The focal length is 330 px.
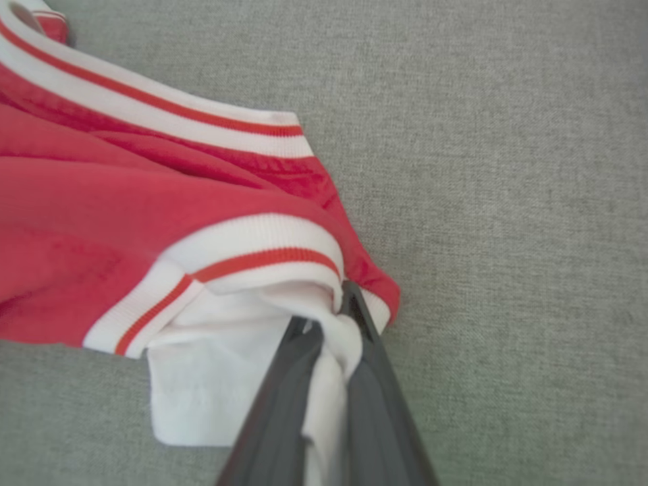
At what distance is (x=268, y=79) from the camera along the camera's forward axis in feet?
0.456

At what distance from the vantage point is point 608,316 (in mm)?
101

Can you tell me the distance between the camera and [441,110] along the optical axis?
125 mm

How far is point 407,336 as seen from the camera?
107 millimetres

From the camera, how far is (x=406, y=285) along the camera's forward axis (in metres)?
0.111

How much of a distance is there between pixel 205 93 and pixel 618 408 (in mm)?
186

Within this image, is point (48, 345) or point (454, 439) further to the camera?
point (48, 345)

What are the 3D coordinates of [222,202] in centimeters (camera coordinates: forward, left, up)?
(8.3, 2.5, 1.0)

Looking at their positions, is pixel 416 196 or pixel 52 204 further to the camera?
pixel 416 196

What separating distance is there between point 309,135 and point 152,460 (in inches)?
5.01

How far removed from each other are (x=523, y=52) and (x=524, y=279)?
0.306ft

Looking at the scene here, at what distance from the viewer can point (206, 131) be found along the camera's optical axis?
0.363 ft

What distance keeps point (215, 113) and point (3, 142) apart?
0.199 feet

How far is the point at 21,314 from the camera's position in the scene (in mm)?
111

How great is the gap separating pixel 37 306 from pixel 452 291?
13.7 cm

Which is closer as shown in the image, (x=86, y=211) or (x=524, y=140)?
(x=86, y=211)

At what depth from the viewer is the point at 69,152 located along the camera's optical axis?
95 mm

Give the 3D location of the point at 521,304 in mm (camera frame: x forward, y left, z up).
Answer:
(105, -64, -20)

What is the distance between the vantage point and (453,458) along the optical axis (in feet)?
0.325

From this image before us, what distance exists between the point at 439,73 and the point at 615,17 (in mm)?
82

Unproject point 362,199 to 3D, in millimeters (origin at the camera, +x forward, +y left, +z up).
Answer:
(119, -14, 15)
